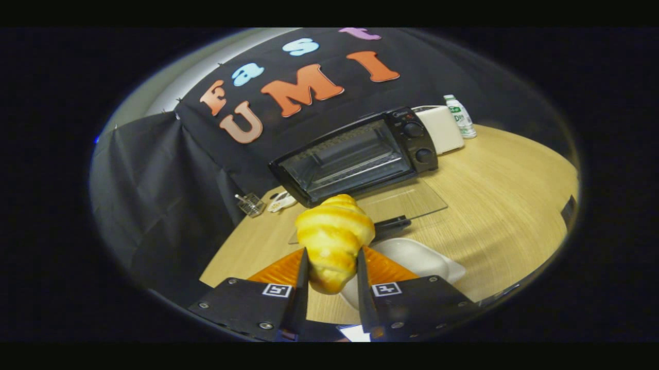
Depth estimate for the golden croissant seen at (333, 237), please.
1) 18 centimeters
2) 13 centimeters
2)
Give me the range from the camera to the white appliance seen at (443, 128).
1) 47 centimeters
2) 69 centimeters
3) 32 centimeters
3)
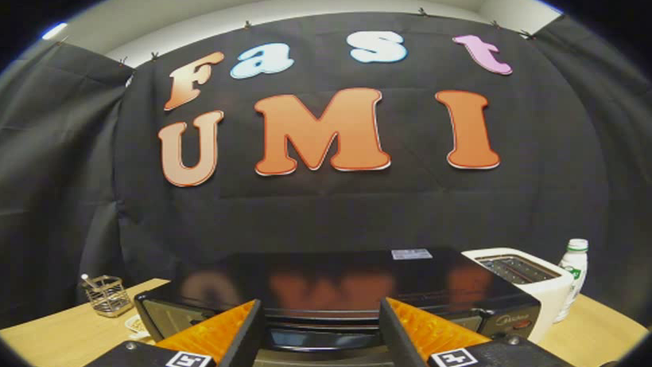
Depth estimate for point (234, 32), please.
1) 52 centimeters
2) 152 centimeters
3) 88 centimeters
3)
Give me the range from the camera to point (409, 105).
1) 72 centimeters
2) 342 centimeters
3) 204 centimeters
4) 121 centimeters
1)
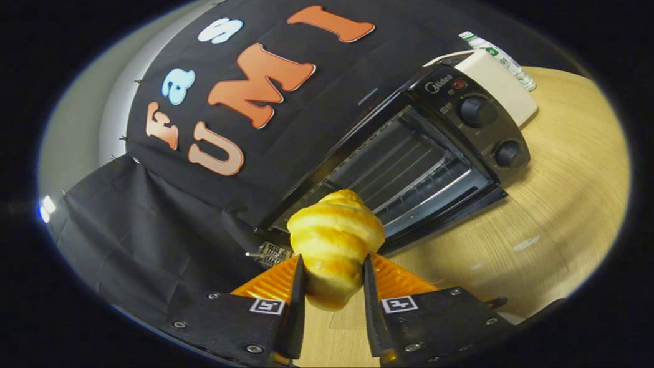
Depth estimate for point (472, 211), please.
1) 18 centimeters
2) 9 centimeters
1)
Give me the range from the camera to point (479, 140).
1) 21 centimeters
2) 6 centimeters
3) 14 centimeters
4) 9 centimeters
3)
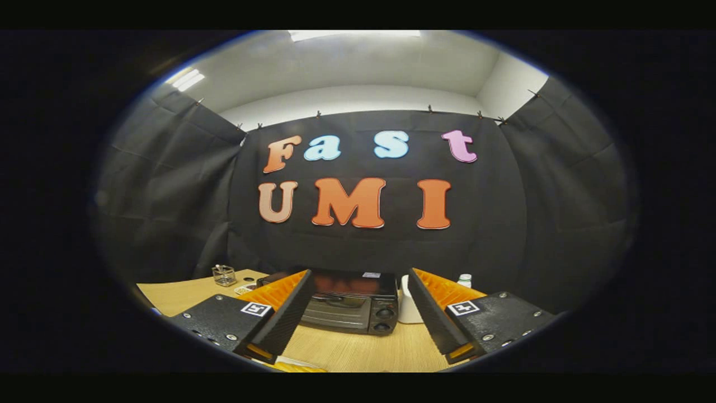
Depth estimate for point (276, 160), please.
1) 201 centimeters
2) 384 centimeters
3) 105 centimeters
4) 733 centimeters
3)
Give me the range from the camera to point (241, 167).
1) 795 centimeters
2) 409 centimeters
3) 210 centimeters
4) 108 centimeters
4)
